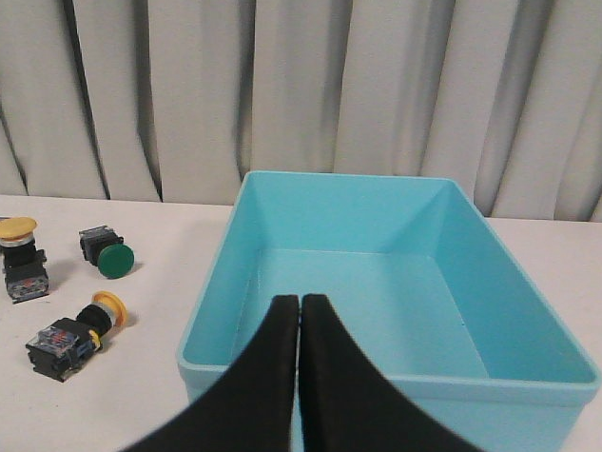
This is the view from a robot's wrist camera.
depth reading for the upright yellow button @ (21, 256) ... 45.8 centimeters.
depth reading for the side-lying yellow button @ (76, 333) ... 38.8 centimeters.
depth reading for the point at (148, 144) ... 65.5 centimeters.
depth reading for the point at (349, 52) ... 57.5 centimeters.
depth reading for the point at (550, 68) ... 57.2 centimeters.
